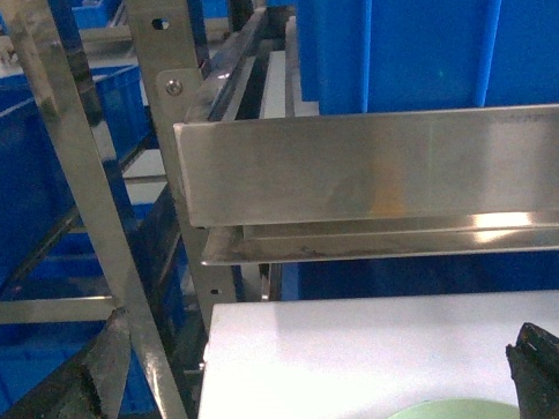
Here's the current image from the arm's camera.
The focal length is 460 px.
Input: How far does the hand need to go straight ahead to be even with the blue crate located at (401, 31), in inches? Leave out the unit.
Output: 7.6
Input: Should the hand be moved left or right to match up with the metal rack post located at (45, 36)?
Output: left
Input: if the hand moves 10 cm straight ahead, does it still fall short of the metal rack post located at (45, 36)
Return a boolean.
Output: true
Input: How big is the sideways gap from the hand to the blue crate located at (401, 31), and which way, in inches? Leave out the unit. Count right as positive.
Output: +2.4
